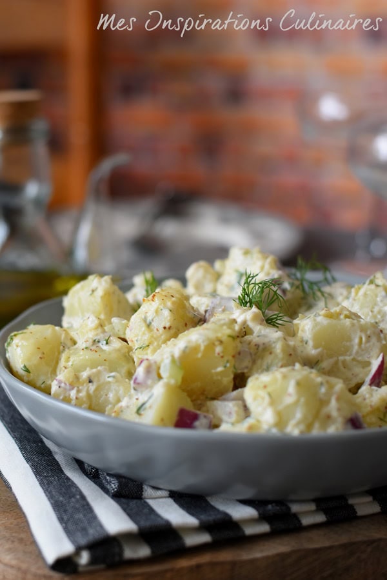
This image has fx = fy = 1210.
Q: i need the depth for pixel column 227, row 396
I need it in mm. Format: JSON
A: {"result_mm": 457}
Q: From this vantage point, how far off is the potato chunk @ column 298, row 400, in mm? Format: JSON
A: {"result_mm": 433}
Q: Which one is less deep in the scene, the fresh dill sprig @ column 262, row 297 or the diced red onion @ column 193, row 419? Format: JSON
A: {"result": "diced red onion"}
Q: does pixel column 185, row 460 exceed 700 mm in distance from the camera
Format: JSON
A: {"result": false}
Q: In this image, which is closer: pixel column 37, row 442 or pixel column 231, row 485? Format: JSON
A: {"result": "pixel column 231, row 485"}
